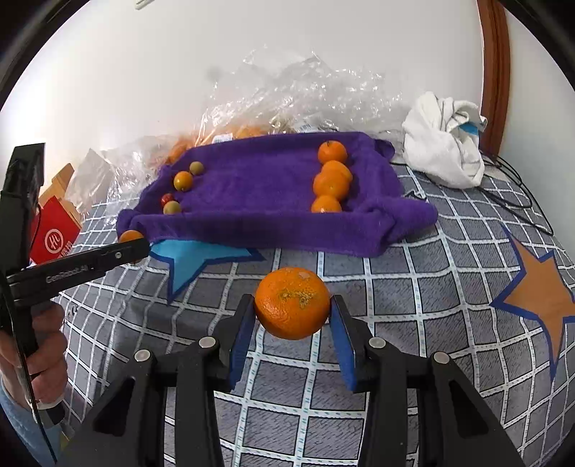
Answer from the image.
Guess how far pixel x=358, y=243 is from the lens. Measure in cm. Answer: 19.5 cm.
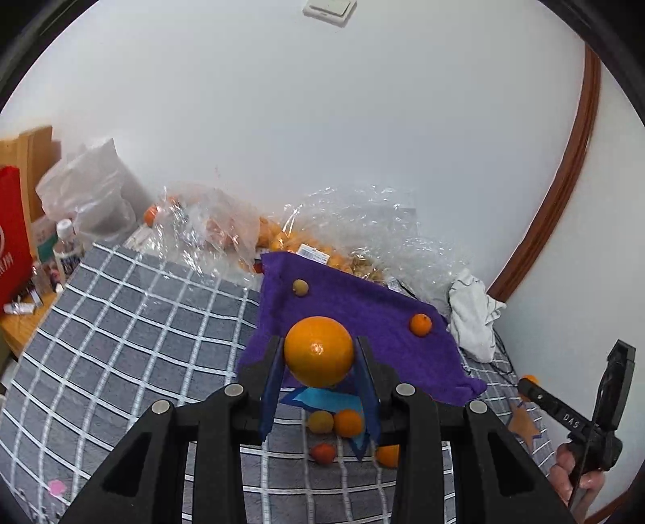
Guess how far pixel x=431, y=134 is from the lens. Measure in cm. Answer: 42.6 cm.
